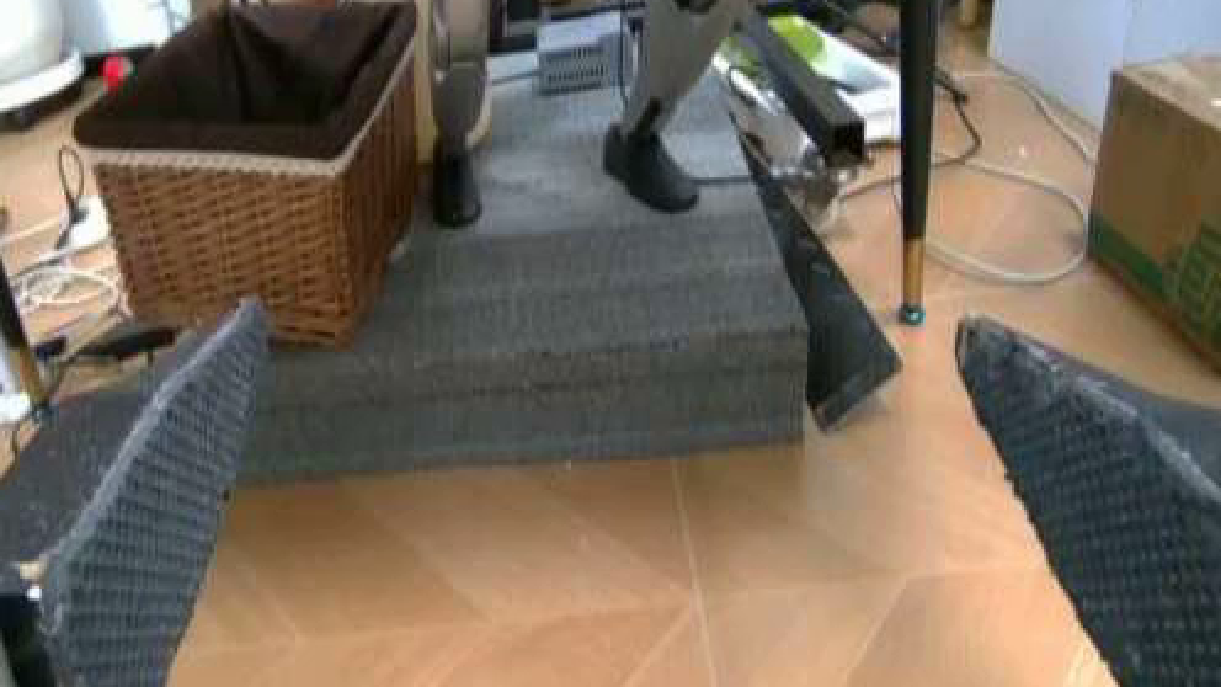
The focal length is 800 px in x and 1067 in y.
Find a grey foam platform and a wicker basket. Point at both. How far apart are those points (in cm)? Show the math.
Grey foam platform: pixel (532, 316), depth ≈ 96.4 cm
Wicker basket: pixel (249, 151), depth ≈ 88.8 cm
Difference across the image ≈ 34.6 cm
Depth difference = 96.4 − 88.8 = 7.6 cm
Total distance = √(difference across the image² + depth difference²) = √(34.6² + 7.6²) = 35.4 cm
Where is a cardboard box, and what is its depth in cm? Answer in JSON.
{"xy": [1209, 205], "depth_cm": 90.4}
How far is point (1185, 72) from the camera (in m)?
1.009
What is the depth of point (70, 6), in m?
2.552
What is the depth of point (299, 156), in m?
0.884
